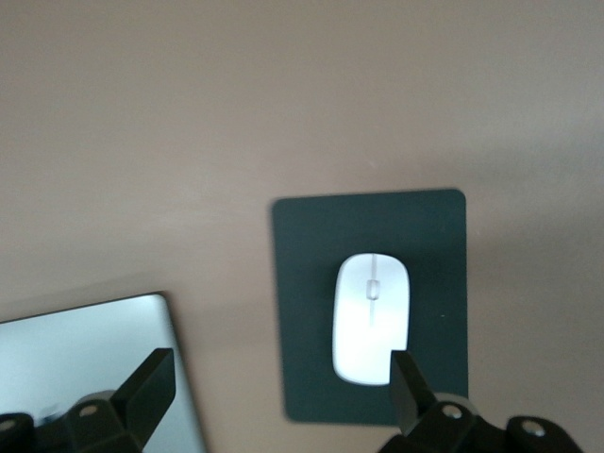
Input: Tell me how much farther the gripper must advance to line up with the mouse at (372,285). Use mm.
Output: 117 millimeters
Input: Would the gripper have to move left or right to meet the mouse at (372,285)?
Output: Right
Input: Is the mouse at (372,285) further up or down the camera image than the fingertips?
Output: Up
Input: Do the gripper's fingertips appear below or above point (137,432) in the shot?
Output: Above
